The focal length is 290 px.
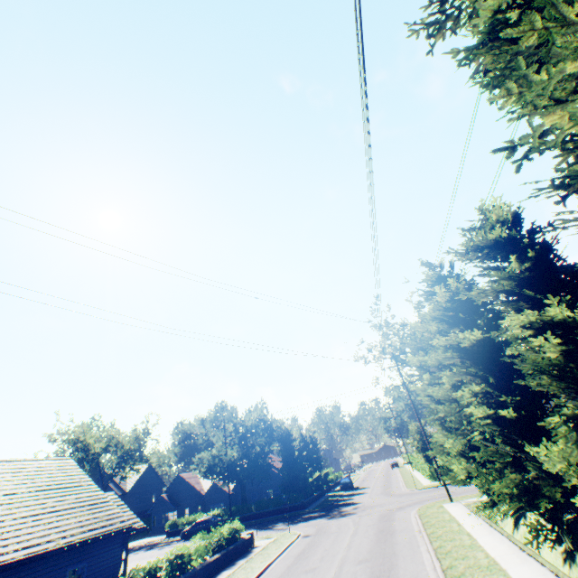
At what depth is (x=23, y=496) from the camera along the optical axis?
14211mm

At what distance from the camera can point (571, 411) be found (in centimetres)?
634

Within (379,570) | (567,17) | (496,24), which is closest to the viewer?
(567,17)

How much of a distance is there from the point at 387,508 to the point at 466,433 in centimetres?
1374

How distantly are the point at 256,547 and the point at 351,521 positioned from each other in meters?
7.57

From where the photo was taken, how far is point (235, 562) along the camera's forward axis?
60.7 feet

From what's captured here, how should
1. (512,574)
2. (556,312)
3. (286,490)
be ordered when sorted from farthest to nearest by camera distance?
(286,490) → (512,574) → (556,312)

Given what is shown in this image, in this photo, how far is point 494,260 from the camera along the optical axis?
8.73 metres

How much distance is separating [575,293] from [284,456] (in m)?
41.8

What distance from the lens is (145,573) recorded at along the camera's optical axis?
13.7 metres

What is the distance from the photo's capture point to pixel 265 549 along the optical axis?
1994 cm

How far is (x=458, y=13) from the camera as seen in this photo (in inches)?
231

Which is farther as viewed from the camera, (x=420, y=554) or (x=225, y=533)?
(x=225, y=533)

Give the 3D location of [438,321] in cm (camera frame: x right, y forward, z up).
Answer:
(729, 1409, -156)

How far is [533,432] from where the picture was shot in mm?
10273

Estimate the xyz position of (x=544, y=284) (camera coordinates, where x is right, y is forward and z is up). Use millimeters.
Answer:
(6780, 7680, 108)

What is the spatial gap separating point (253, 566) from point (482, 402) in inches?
623

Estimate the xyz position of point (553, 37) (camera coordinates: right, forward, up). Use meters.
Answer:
(3.25, 3.55, 3.09)

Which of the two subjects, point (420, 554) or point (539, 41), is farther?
point (420, 554)

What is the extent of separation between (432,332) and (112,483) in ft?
206

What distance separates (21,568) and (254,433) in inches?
1223

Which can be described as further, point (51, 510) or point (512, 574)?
point (51, 510)

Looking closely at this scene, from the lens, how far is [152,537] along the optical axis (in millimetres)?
43094
